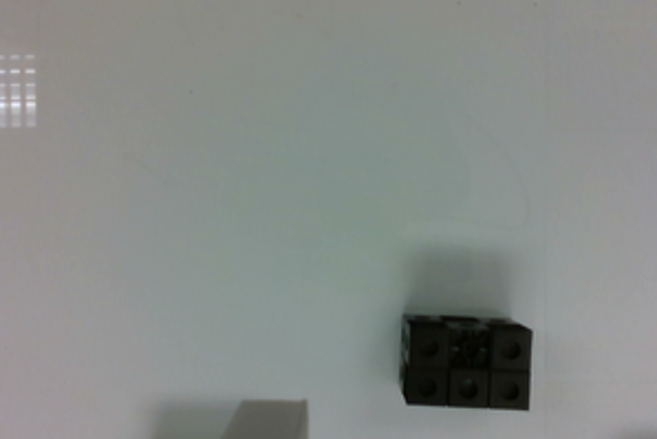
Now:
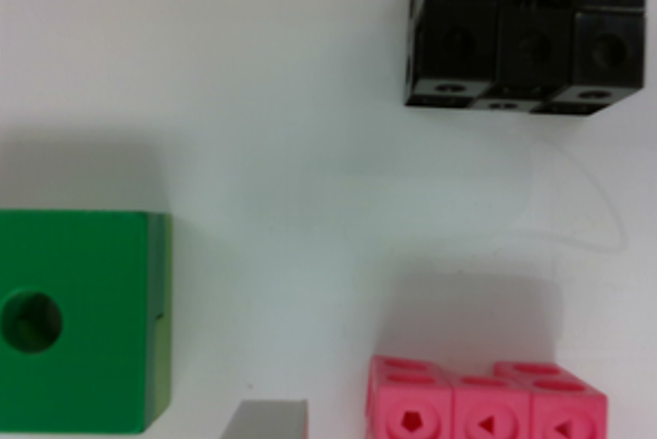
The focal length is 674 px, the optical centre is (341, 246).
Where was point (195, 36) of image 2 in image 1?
[279, 347]
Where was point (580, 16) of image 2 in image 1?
[494, 373]
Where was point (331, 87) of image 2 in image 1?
[358, 375]
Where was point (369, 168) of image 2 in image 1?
[381, 422]
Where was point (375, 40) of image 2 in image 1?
[384, 348]
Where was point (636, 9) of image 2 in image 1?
[524, 367]
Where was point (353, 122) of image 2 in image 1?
[371, 395]
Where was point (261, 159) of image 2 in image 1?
[317, 418]
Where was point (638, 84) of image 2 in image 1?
[525, 409]
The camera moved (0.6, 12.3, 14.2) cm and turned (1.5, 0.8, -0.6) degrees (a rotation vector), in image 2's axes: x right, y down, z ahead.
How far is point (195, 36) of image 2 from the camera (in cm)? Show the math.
Match in image 1: (279, 347)
Lens distortion: small
Corrected for the turn = (279, 347) rotated by (-1.5, -0.8, 0.6) degrees = (268, 365)
Shift in y = 365 - 36 = 329 px
Pixels from centre = 365 - 246 = 119 px
Depth = (focal length * move down - pixels from centre * move ahead) / shift = (674 * 12.3 - 119 * 14.2) / 329 = (8290.2 - 1689.8) / 329 = 6600.4 / 329 = 20.1 cm
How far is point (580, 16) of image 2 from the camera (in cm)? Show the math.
Match in image 1: (494, 373)
Lens distortion: small
Corrected for the turn = (494, 373) rotated by (-1.5, -0.8, 0.6) degrees = (483, 393)
Shift in y = 393 - 16 = 377 px
Pixels from centre = 393 - 246 = 147 px
Depth = (focal length * move down - pixels from centre * move ahead) / shift = (674 * 12.3 - 147 * 14.2) / 377 = (8290.2 - 2087.4) / 377 = 6202.8 / 377 = 16.5 cm
